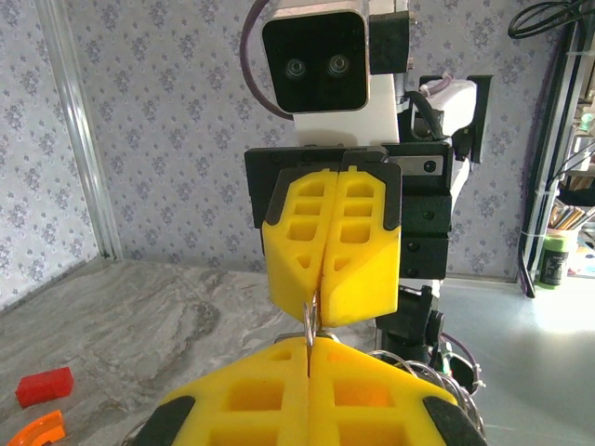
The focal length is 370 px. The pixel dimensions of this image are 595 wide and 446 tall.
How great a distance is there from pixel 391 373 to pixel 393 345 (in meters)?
0.479

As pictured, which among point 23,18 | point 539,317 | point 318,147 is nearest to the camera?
point 318,147

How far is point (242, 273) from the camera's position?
2.753 feet

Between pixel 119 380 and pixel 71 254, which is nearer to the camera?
pixel 119 380

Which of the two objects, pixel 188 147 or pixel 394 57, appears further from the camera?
pixel 188 147

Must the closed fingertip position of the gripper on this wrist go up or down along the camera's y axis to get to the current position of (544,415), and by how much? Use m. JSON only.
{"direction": "down", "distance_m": 0.217}

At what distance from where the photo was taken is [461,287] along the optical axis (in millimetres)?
766

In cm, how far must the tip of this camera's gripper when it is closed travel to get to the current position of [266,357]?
1.8

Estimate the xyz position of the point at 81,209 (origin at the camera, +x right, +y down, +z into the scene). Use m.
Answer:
(-0.560, -0.036, 0.919)

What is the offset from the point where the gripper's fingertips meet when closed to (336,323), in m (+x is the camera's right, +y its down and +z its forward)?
(0.010, -0.003, 0.025)

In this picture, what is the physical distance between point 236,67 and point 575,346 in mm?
809

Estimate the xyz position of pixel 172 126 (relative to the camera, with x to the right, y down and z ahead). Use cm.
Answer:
(-30.1, -22.5, 84.5)

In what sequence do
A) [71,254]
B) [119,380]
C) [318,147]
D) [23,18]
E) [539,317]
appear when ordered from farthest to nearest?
[71,254], [23,18], [539,317], [119,380], [318,147]

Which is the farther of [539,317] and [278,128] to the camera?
[278,128]

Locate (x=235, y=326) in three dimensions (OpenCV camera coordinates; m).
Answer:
(-0.120, 0.187, 0.661)

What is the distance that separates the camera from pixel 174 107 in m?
0.826

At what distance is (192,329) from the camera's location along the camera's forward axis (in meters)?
0.654

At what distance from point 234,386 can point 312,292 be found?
0.048 meters

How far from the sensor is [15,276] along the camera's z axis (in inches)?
29.80

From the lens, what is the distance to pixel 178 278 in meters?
0.823

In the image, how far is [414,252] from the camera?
0.601ft

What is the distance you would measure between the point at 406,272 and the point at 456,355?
0.470 m

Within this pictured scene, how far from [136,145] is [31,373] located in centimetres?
53.2

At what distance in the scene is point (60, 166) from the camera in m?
0.853

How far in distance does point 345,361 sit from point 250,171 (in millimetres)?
126

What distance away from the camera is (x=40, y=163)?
802 millimetres

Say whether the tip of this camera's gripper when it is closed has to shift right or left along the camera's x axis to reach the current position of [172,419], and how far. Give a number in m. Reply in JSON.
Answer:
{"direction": "left", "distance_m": 0.022}
